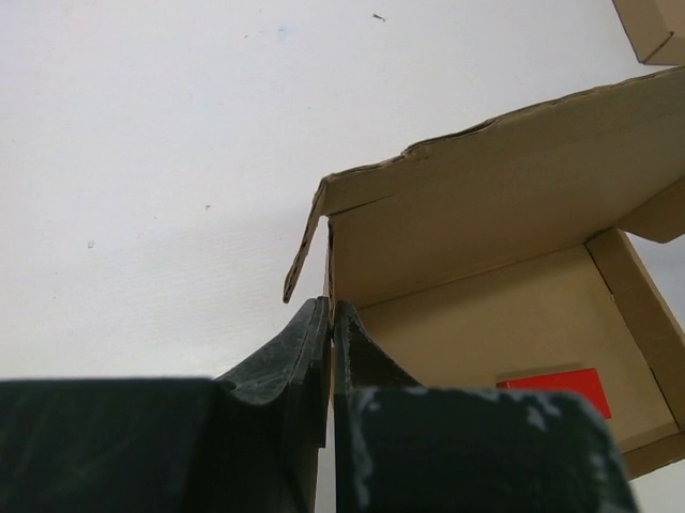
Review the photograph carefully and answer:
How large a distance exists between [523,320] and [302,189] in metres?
0.174

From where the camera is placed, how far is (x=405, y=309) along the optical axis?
0.270 m

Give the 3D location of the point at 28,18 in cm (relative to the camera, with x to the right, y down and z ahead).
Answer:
(-25.0, -19.0, 32.5)

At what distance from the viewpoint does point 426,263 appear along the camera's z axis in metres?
0.216

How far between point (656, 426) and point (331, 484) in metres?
0.283

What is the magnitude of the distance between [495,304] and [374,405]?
0.264m

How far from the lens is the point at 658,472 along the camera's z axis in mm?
252

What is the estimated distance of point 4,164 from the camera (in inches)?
11.00

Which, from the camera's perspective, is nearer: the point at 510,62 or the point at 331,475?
the point at 331,475

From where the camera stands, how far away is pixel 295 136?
310 mm

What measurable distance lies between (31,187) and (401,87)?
0.277m

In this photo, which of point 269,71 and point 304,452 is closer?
point 304,452

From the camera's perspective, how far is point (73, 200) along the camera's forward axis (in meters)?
0.274

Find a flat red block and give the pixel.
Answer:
(553, 384)

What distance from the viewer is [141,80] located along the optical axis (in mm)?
314

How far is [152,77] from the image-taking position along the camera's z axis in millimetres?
316

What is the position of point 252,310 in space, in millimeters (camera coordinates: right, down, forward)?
(-59, 31, 261)

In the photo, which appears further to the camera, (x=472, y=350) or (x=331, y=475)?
(x=472, y=350)
